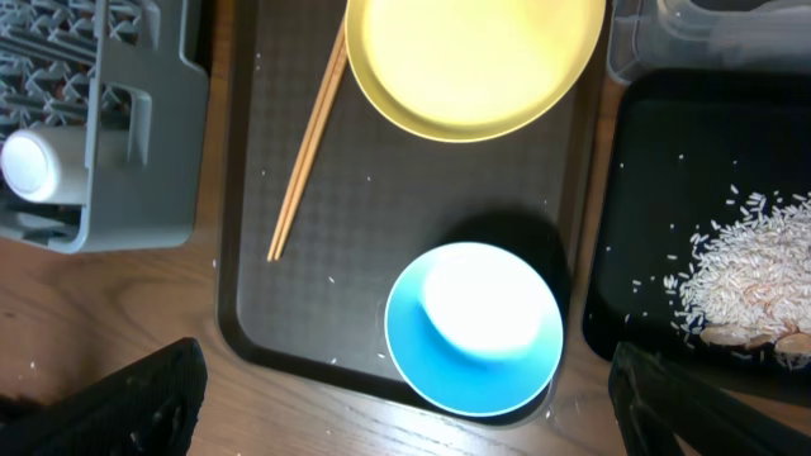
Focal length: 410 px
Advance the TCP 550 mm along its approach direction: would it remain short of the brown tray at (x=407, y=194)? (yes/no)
No.
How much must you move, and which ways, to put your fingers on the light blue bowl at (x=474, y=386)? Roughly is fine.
Right: 53 mm, down: 162 mm, forward: 155 mm.
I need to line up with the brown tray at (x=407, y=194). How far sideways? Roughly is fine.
Right: 3 mm.
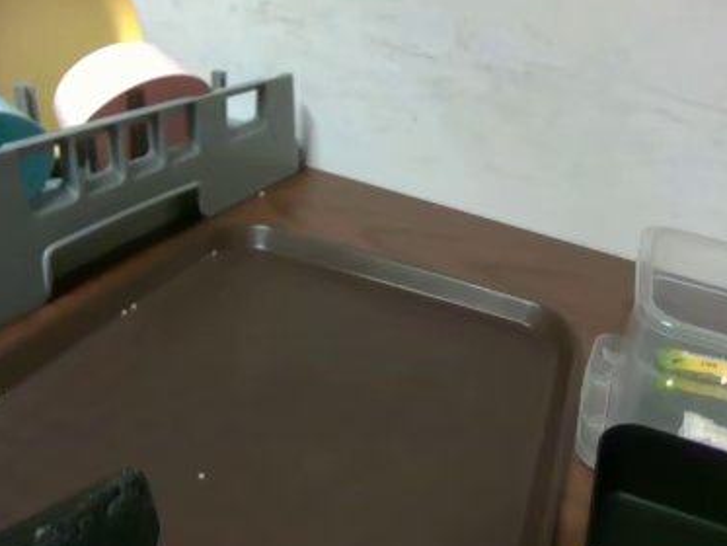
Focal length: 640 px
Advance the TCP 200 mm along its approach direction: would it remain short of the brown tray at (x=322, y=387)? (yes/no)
Yes.
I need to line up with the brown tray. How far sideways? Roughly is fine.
Left: 81 mm.
